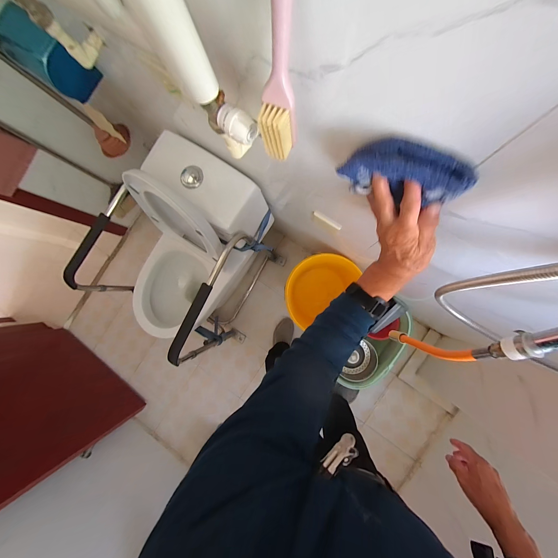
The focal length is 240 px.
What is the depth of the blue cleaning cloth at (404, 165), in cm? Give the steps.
Endpoints: (352, 153), (462, 194)
Real size ≈ 13.9 cm
Size in the image = √((462 - 352)² + (194 - 153)²) = 117 px
Distance from the camera = focal length × real size / size in the image = 240 × 13.9 / 117 = 28.5 cm
